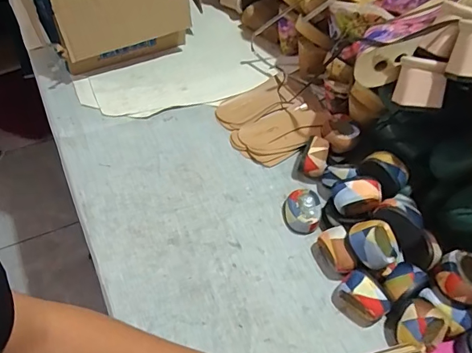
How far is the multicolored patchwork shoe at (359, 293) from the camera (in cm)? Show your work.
Edges: (341, 282), (385, 317)
Physical size across the view ≈ 7.4 cm
Size in the image = √((385 - 341)² + (317 - 282)²) = 56 px
Focal length ≈ 420 px
Depth = focal length · physical size / size in the image = 420 · 7.4 / 56 = 55.5 cm
